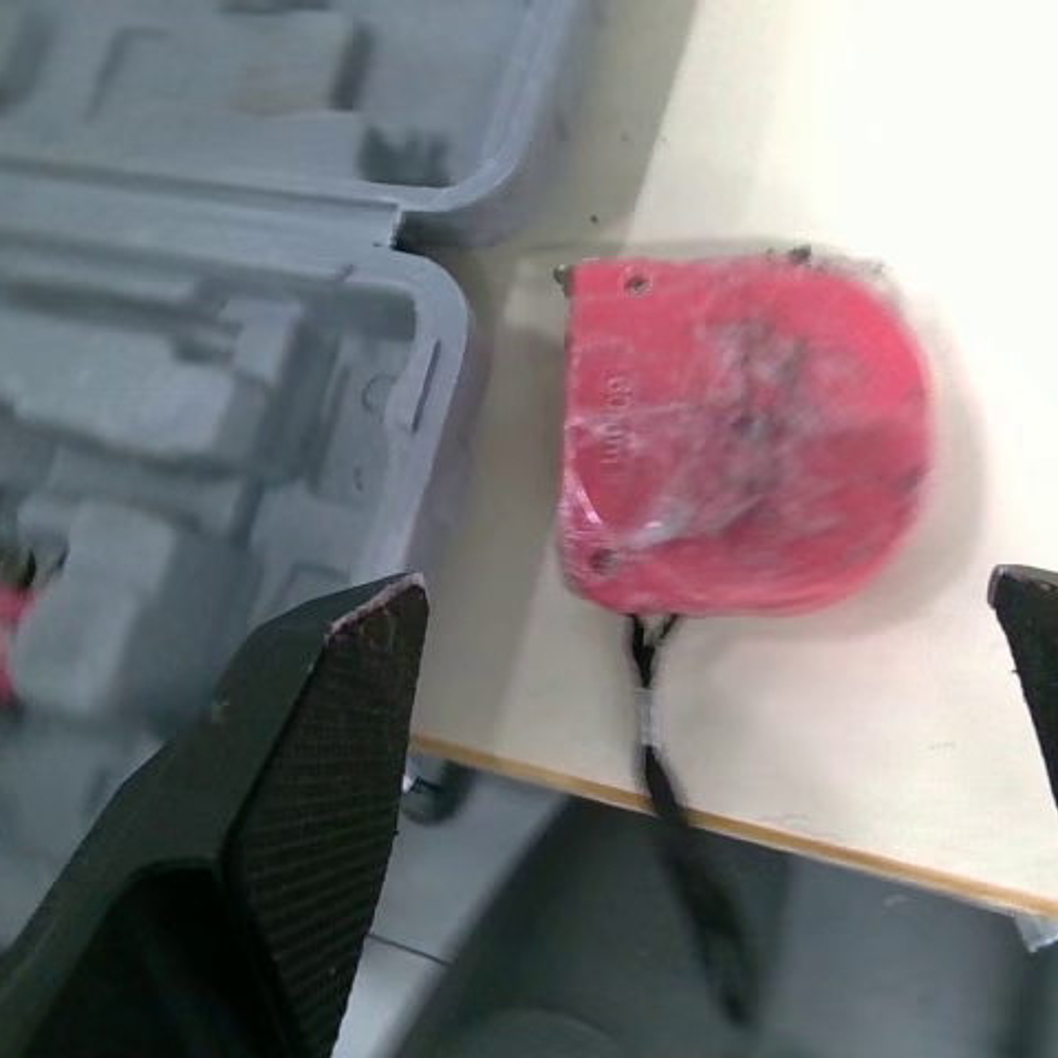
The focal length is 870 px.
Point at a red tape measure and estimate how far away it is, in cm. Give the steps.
Position in the image: (743, 430)
Opposite edges: (562, 443), (930, 426)
Size in pixels = sqrt((930 - 562)**2 + (443 - 426)**2) = 368 px
Real size ~ 6.3 cm
Depth = focal length * real size / size in pixels = 870 * 6.3 / 368 = 14.9 cm
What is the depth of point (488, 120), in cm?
18.6
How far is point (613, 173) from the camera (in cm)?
19.1
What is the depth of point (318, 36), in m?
0.20
